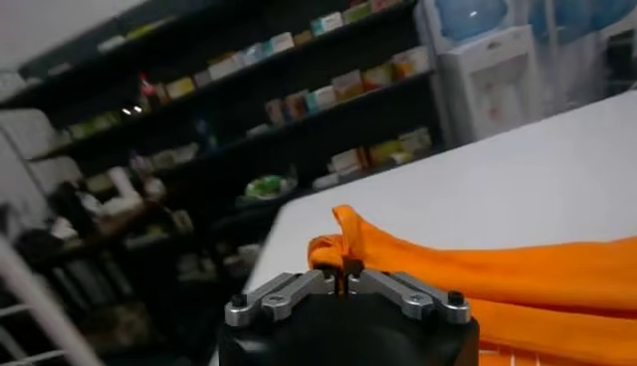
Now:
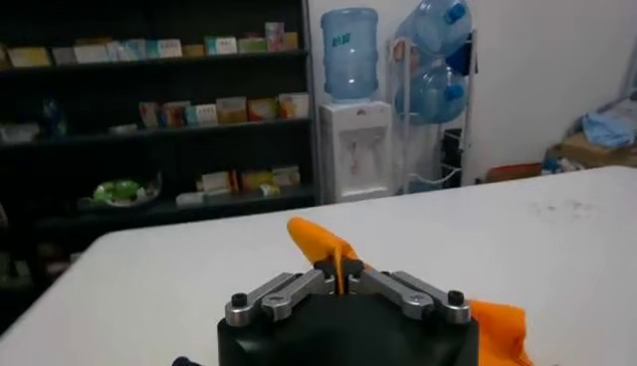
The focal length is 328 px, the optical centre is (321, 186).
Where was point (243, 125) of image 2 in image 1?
[361, 98]
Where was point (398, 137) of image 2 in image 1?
[540, 66]
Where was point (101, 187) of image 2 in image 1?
[250, 185]
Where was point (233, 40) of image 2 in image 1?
[337, 14]
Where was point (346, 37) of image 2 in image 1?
out of view
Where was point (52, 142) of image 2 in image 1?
[207, 155]
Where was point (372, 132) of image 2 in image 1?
[510, 65]
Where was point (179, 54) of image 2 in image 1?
[291, 45]
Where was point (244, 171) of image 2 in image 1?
[371, 144]
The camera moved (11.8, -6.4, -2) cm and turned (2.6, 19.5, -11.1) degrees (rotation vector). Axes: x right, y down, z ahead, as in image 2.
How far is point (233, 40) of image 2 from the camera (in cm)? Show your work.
In image 1: (337, 14)
Lens distortion: small
Corrected for the turn = (337, 14) rotated by (-2.6, -19.5, 11.1) degrees = (257, 24)
Disparity in x = 257 - 233 = 24 px
Pixels from centre = 257 - 321 = -64 px
Depth = (focal length · move right - pixels from centre · move ahead) / disparity = (328 · 11.8 - (-64) · (-2)) / 24 = (3870.4 - 128) / 24 = 3742.4 / 24 = 155.9 cm
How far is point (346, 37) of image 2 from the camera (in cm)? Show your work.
In image 1: out of view, so can't triangulate
Depth ≈ 145.8 cm
